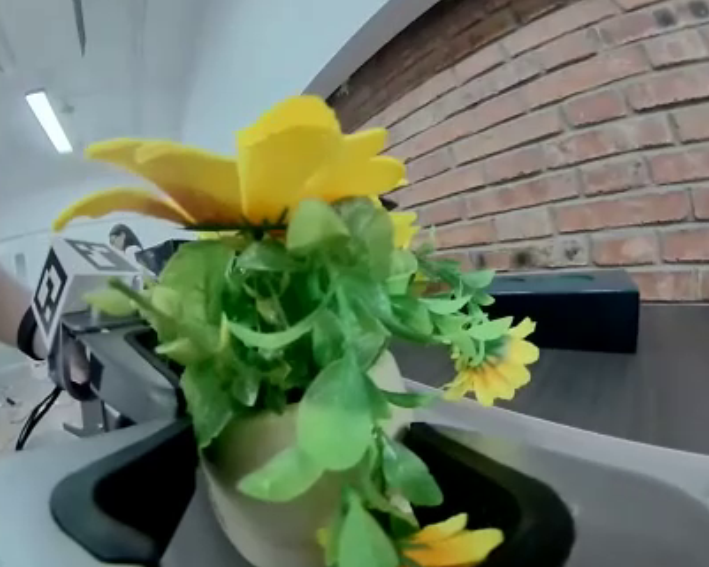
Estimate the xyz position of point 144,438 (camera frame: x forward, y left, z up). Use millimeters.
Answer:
(50, 53, -41)

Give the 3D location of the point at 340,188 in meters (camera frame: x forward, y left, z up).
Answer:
(0.075, 0.003, 0.027)

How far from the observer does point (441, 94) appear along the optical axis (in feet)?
1.79

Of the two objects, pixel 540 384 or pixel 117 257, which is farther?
pixel 540 384

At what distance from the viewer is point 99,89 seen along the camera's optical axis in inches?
59.12

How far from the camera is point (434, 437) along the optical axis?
7.2 cm

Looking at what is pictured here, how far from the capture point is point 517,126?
0.45 meters

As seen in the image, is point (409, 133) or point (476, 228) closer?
point (476, 228)

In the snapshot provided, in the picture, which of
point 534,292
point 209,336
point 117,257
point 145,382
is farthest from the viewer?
point 534,292

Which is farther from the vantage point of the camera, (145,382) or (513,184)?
(513,184)

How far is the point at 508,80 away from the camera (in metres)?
0.43

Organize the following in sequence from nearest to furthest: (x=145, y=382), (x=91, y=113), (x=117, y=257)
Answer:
1. (x=145, y=382)
2. (x=117, y=257)
3. (x=91, y=113)

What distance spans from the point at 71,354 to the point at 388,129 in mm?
778

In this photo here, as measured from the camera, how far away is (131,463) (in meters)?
0.04

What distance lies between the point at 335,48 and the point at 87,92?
9.249 feet

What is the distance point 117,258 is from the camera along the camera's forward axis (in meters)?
0.18

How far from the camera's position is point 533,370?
10.13 inches

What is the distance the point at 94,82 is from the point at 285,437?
3.22 metres

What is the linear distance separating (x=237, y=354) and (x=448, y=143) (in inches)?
25.46

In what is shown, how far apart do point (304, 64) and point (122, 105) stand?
109.27 inches

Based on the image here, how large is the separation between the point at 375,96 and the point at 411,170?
0.25m

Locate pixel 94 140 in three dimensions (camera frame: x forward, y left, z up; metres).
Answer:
(2.080, 2.990, 1.805)

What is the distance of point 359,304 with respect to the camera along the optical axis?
0.248ft
